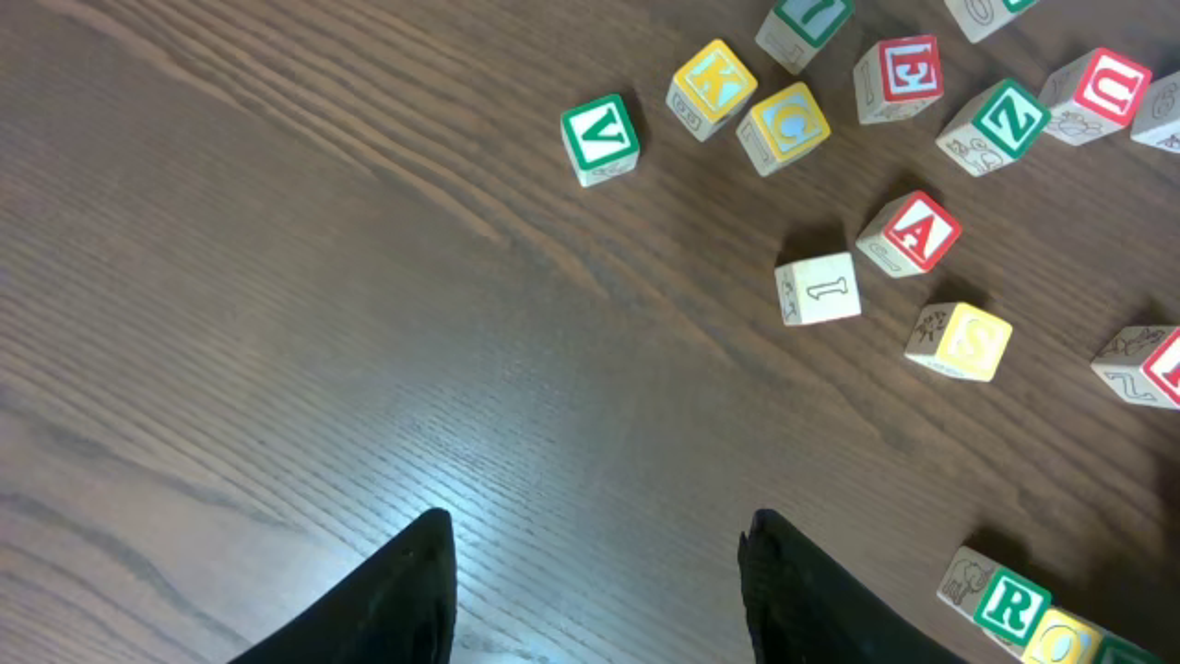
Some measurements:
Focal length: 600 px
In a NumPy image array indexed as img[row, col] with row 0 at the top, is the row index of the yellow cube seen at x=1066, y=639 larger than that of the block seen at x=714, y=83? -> yes
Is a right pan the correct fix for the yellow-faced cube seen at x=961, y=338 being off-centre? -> yes
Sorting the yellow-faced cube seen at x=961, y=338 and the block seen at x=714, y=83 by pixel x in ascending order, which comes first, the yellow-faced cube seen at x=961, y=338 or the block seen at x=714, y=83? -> the block
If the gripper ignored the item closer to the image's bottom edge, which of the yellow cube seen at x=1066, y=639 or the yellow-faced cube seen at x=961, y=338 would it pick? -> the yellow-faced cube
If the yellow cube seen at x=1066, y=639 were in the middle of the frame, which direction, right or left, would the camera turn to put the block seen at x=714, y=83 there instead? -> left
